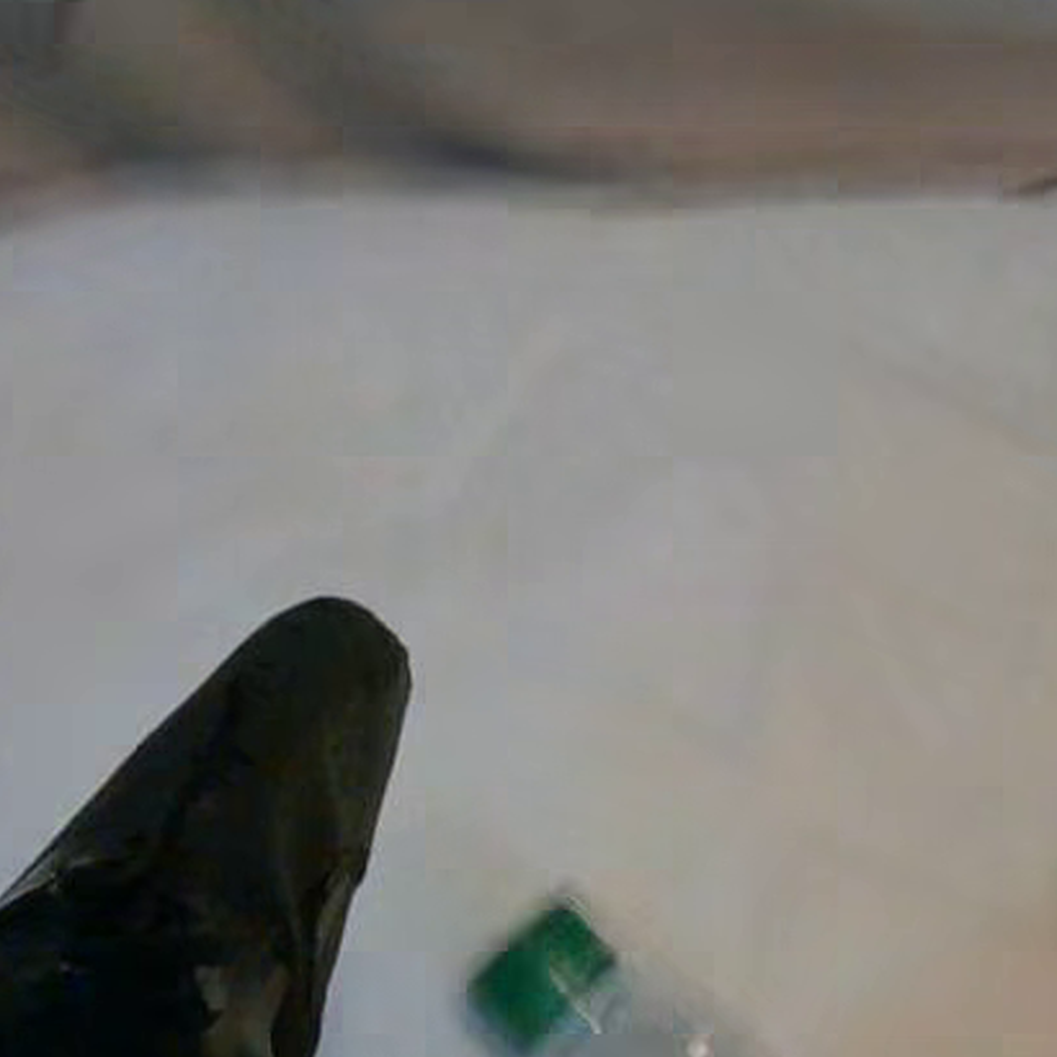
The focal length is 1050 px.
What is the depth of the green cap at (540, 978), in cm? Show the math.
Physical span: about 3.0 cm
Endpoints: (489, 1023), (593, 933)
Span in the image = sqrt((593 - 489)^2 + (1023 - 933)^2) = 138 px
Distance = focal length * physical span / span in the image = 1050 * 3.0 / 138 = 22.8 cm
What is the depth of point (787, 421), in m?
0.402
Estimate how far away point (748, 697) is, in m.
0.323
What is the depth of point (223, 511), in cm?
30.2
